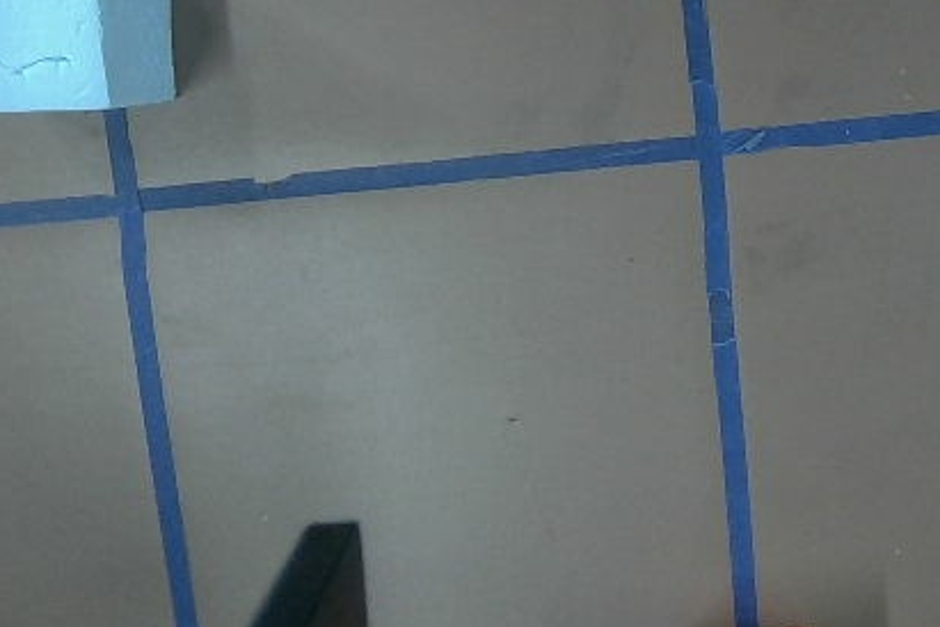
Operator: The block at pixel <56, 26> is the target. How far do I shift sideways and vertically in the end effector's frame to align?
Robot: left by 21 centimeters, up by 8 centimeters
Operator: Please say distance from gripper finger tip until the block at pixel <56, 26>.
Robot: approx 32 centimeters
